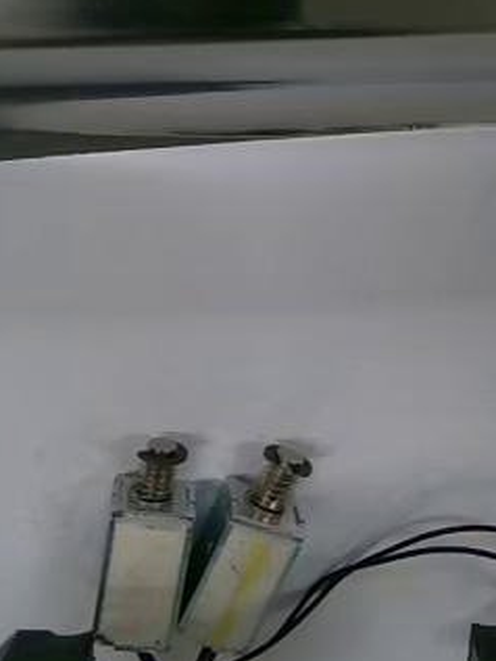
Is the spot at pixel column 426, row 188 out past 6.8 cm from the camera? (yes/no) yes
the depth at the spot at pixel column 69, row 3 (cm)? 6.7 cm
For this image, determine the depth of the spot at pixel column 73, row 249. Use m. 0.103 m
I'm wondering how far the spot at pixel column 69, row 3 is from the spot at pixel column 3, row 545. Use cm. 7.8 cm
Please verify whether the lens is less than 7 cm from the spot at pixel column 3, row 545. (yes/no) no
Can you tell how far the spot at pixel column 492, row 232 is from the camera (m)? 0.107 m
